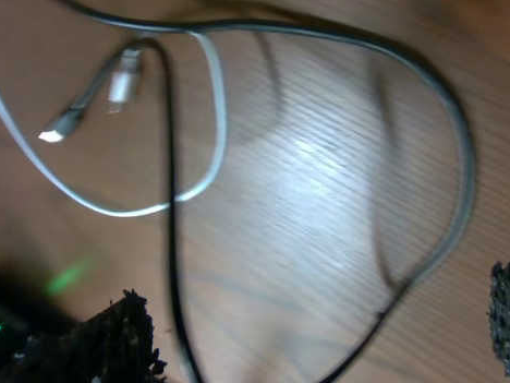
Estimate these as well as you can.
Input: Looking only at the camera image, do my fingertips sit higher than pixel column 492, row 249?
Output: No.
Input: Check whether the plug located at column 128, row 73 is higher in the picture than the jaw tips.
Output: Yes.
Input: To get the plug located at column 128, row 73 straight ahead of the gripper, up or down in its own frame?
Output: Up.
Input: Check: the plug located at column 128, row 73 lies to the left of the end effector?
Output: Yes.
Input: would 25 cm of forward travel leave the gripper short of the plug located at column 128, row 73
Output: No.
